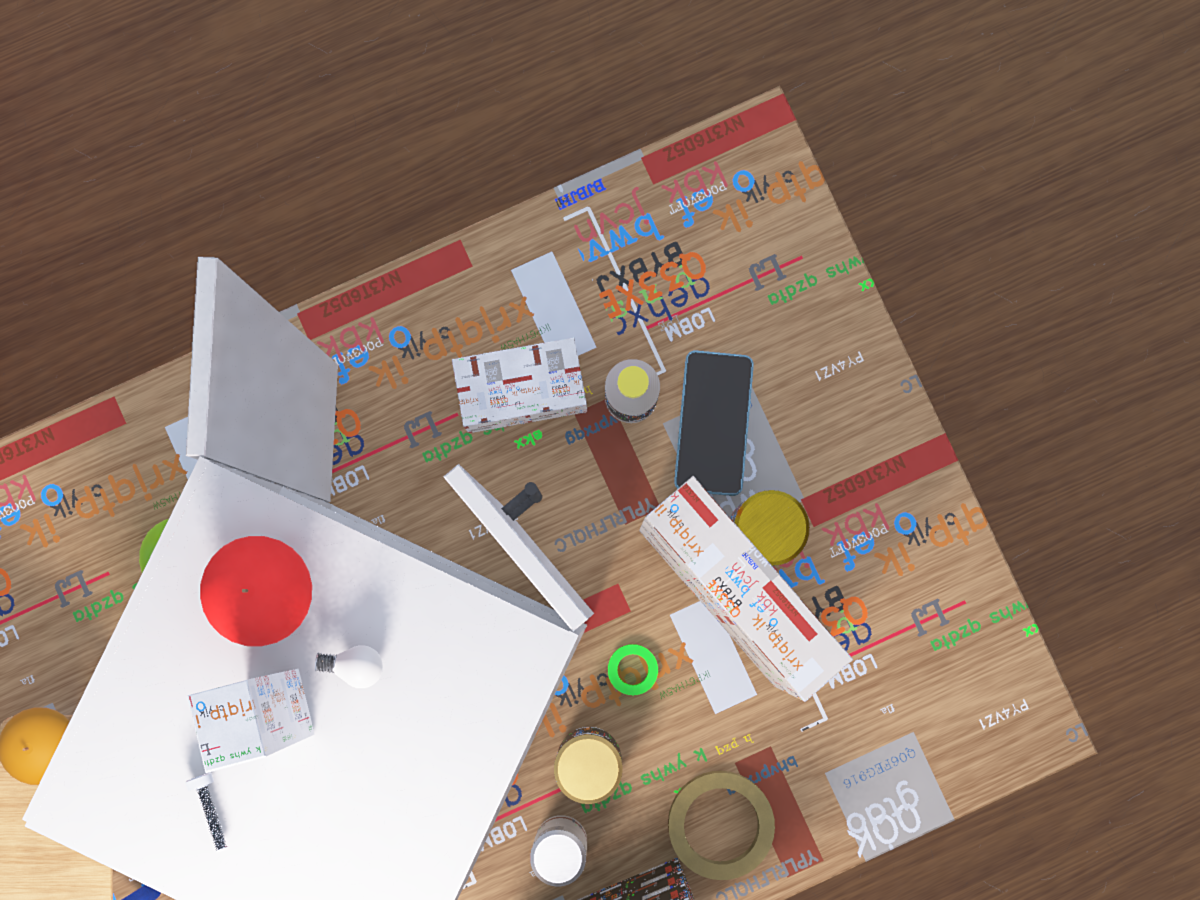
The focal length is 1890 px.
Distance of the can at column 588, row 765 from camera < 320 centimetres? Write 1 for yes and 0 for no. Answer: 1
Depth reading at the box at column 250, row 719? Answer: 114 centimetres
From where this photo was taken, how far away is the bottle at column 632, row 391? Answer: 182 centimetres
Tell me: the spot at column 651, row 390 or the spot at column 811, row 897, which is nearer the camera? Answer: the spot at column 651, row 390
how far away is the spot at column 315, row 780 from the camera in this shot Answer: 132 centimetres
